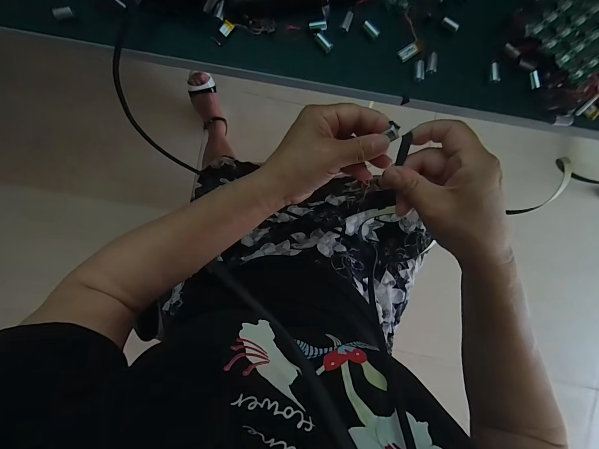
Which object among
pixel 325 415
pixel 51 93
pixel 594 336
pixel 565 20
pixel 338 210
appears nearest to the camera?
pixel 325 415

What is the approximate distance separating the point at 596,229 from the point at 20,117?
2166 millimetres

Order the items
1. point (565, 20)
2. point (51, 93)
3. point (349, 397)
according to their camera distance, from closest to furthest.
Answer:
point (349, 397) < point (565, 20) < point (51, 93)

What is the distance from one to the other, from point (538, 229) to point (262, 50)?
1338mm

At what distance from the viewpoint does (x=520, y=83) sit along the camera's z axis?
33.0 cm

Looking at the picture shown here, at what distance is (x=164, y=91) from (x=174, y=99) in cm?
3.9

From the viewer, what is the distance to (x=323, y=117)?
243mm

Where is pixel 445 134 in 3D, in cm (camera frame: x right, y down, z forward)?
(10.9, -6.7, 22.3)

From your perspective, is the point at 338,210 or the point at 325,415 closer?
the point at 325,415

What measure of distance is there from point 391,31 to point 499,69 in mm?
123

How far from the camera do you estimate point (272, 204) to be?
25.7 centimetres

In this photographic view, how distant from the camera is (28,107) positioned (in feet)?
3.798

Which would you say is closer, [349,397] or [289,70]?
[349,397]

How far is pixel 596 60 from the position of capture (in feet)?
0.957

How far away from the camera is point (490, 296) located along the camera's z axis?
0.771ft

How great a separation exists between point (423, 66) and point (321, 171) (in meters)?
0.188

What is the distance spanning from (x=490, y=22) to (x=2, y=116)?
4.982 ft

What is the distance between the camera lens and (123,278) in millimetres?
248

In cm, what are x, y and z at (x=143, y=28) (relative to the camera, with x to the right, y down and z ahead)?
(-16.2, -20.3, 30.9)

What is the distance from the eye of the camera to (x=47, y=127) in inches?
48.47

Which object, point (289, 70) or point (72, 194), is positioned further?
point (72, 194)

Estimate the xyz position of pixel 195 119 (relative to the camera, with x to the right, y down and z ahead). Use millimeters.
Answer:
(-381, -383, 1095)

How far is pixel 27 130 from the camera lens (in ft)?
3.882
